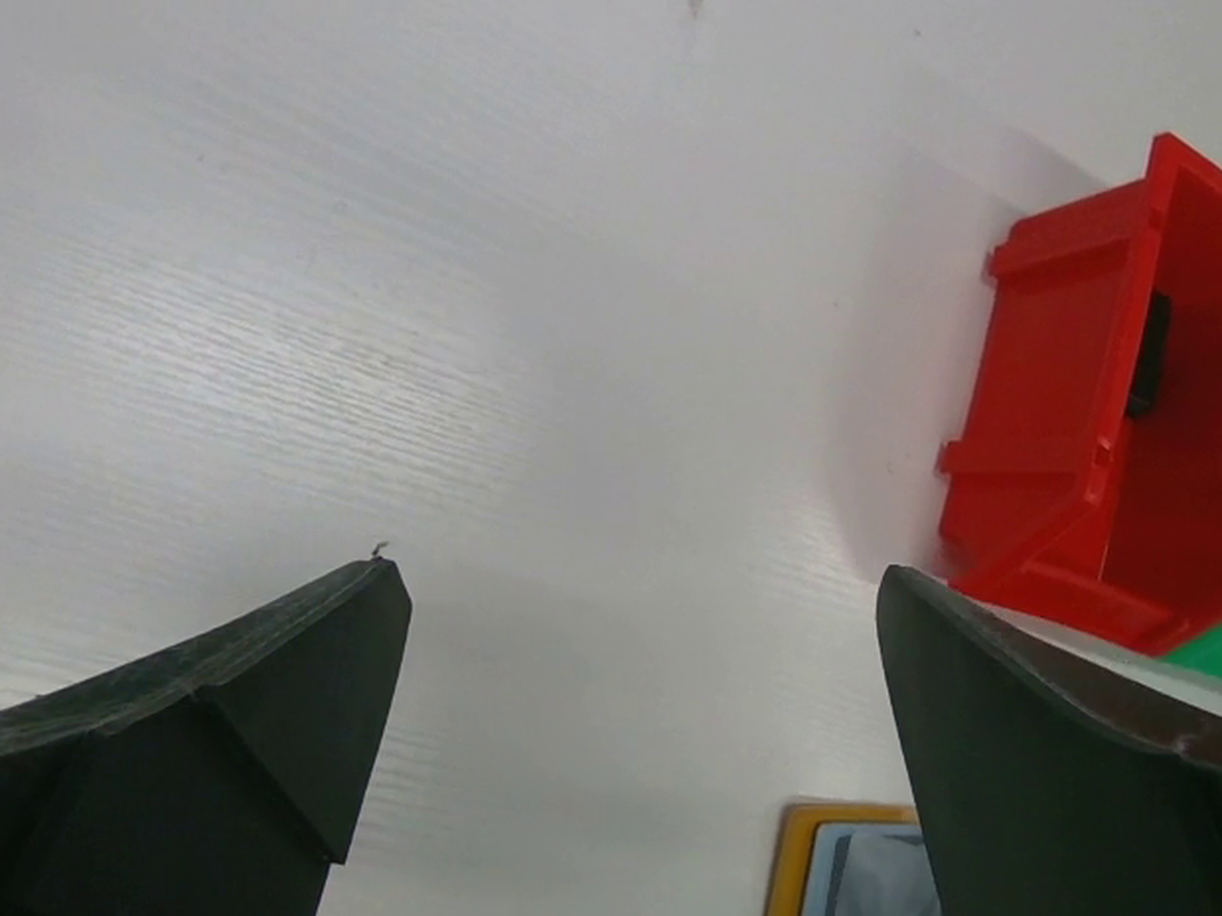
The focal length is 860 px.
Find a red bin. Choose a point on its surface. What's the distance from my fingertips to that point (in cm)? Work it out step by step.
Where the fingertips would meet: pixel (638, 579), depth ~ 14.9 cm
Red bin: pixel (1167, 474), depth ~ 38.6 cm
Ahead = object depth - fingertip depth = 38.6 - 14.9 = 23.7 cm
Right of the fingertips ~ 23.3 cm
Down from the fingertips ~ -2.1 cm
Total distance = sqrt(ahead**2 + right**2 + down**2) = sqrt(23.7**2 + 23.3**2 + (-2.1)**2) = 33.3 cm
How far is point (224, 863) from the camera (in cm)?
9.0
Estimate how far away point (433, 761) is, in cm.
27.6
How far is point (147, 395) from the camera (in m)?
0.243
